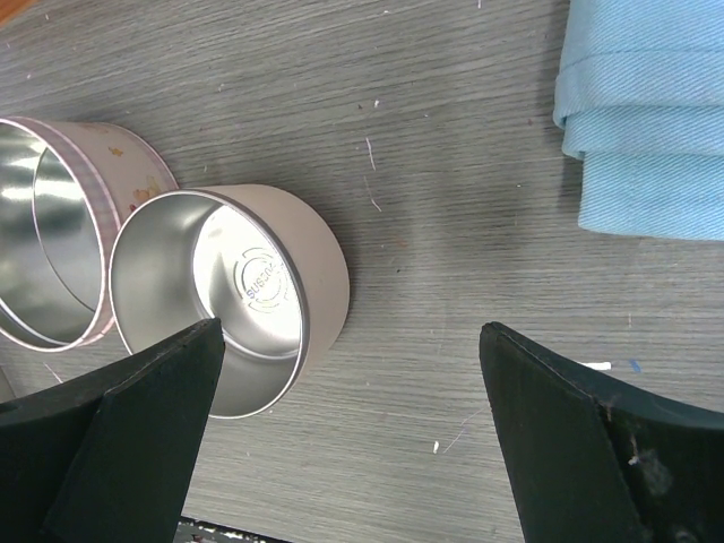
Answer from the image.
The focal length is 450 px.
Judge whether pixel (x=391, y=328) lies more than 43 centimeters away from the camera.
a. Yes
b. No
b
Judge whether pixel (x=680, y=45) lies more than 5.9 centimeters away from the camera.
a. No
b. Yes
b
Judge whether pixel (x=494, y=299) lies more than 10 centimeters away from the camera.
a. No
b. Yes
b
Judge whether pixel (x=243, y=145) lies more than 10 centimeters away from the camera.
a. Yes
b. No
a
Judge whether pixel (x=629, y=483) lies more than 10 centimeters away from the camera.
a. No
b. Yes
a
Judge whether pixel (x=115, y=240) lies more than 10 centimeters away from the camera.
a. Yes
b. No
a
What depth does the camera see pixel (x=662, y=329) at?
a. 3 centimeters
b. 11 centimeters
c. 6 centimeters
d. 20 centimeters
d
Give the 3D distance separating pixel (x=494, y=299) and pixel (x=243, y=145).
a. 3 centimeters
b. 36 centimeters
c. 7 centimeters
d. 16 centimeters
d
